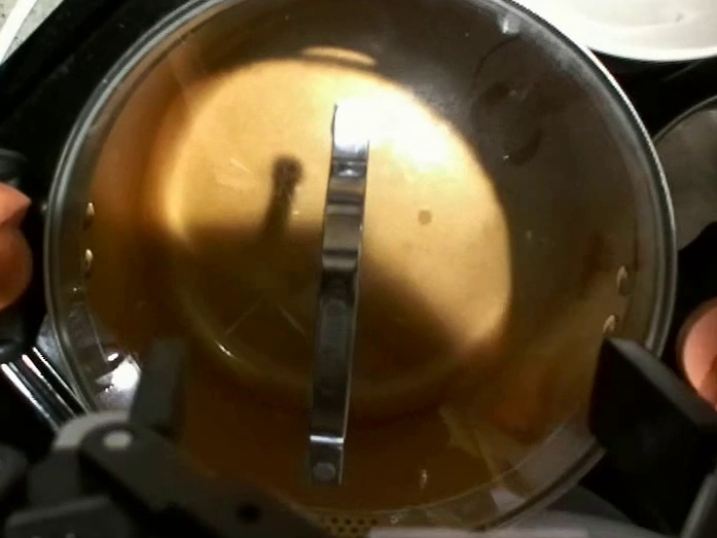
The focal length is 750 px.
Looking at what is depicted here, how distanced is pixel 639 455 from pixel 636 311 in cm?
14.6

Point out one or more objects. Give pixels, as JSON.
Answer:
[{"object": "metal handle", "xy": [342, 271]}, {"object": "glass lid", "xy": [456, 249]}]

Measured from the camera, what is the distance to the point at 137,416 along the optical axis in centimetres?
12.1

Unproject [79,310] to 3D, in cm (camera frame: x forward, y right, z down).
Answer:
(30.7, -11.8, 1.7)

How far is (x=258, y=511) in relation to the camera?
90 mm

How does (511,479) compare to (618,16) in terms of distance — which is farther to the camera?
(618,16)

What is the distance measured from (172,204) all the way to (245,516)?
31.6cm

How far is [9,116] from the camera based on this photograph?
16.45 inches

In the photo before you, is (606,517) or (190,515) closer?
(190,515)

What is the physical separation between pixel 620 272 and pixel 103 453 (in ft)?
0.767

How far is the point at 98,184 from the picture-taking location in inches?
12.44

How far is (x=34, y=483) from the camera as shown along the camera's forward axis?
0.106 m

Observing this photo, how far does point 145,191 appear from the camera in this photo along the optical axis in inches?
14.85

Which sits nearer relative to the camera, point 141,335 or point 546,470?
point 546,470

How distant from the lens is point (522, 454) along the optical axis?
1.056 ft

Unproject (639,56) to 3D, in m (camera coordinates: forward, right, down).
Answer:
(0.300, 0.102, -0.079)

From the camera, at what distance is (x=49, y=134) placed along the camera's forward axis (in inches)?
16.61

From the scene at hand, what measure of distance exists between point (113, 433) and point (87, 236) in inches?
8.74
